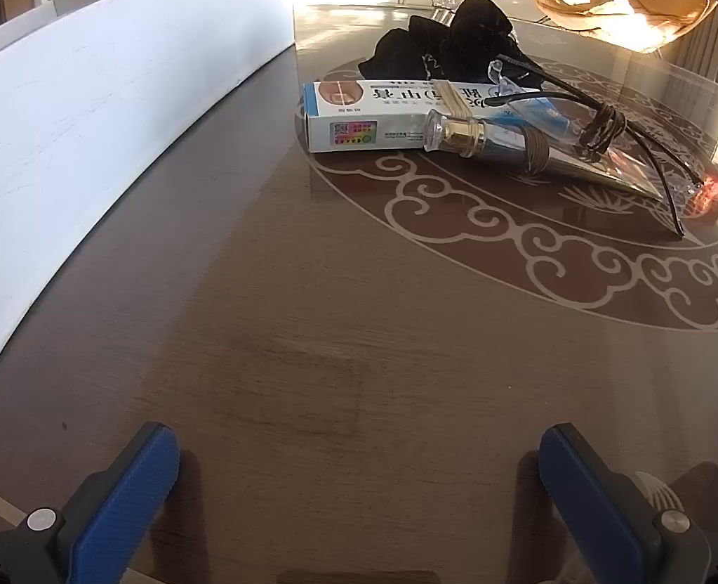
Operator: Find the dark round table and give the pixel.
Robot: [338, 309]
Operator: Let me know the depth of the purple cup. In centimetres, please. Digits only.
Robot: can't see any purple cup
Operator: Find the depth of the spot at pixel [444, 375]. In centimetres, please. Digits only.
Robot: 13.9
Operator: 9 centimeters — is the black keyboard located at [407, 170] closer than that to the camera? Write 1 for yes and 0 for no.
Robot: not in frame
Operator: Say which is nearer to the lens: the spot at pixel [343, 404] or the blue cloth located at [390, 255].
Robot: not in the image
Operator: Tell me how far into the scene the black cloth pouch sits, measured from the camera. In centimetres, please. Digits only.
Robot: 22.6
